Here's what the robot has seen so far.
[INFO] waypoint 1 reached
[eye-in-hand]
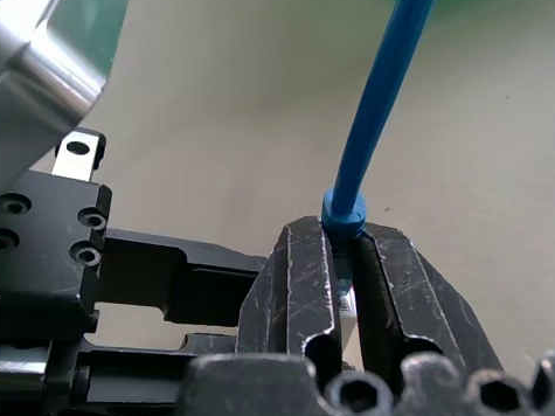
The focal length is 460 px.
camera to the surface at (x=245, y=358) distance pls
5.5 cm.

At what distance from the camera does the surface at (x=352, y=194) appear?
8.6 cm.

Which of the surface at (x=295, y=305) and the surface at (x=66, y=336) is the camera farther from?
The surface at (x=66, y=336).

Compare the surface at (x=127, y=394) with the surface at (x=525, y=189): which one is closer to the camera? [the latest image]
The surface at (x=127, y=394).

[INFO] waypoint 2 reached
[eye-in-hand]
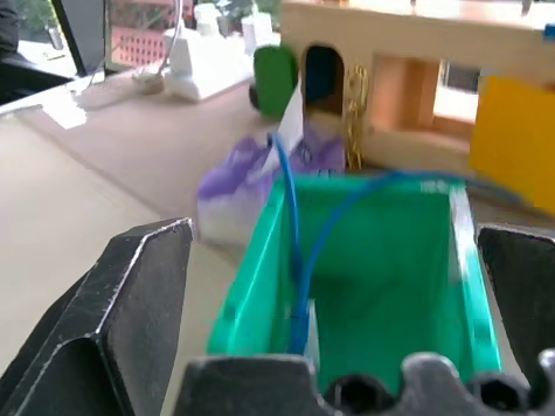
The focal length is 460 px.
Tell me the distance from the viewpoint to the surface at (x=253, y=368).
5.3 cm.

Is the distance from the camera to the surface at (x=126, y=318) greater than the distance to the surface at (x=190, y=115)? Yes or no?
No.

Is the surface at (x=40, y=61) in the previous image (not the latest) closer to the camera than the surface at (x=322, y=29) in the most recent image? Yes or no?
Yes.

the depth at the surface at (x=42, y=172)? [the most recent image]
49.6 cm.

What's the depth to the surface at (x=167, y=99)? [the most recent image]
63.8 cm.

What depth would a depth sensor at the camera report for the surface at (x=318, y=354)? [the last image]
22.8 cm.

